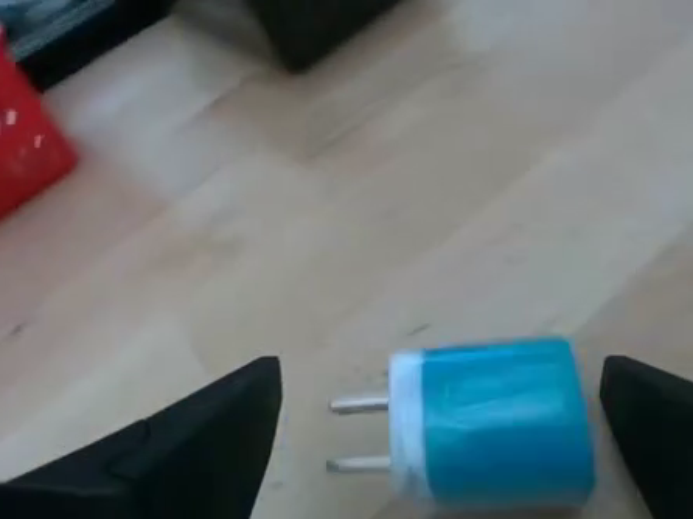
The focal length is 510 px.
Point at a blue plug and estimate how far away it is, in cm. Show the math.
Pixel: (490, 423)
Opposite edges: (457, 347), (463, 510)
Size in the image = √((463 − 457)² + (510 − 347)²) = 163 px
True size ≈ 2.9 cm
Distance = focal length × true size / size in the image = 510 × 2.9 / 163 = 9.1 cm
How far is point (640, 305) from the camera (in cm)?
12.4
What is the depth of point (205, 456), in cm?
7.3
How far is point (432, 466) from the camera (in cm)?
8.7
